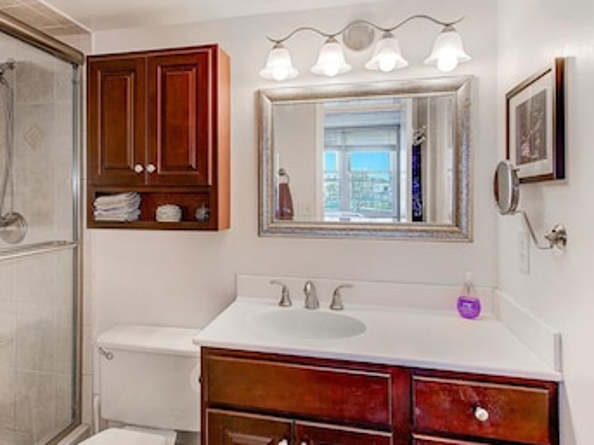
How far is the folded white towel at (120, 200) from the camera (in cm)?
206.4
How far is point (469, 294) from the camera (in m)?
1.763
